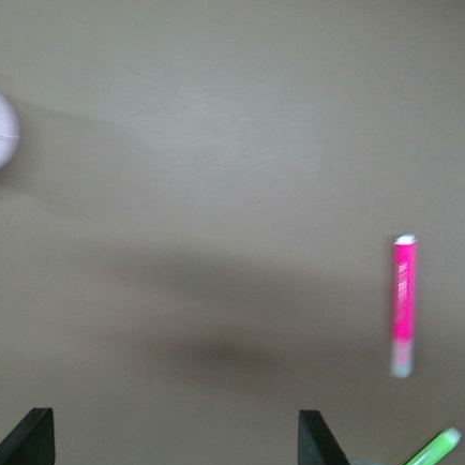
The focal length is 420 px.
1. Can you tell me the distance from the gripper's fingers to the pink marker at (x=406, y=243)?
29.6 centimeters
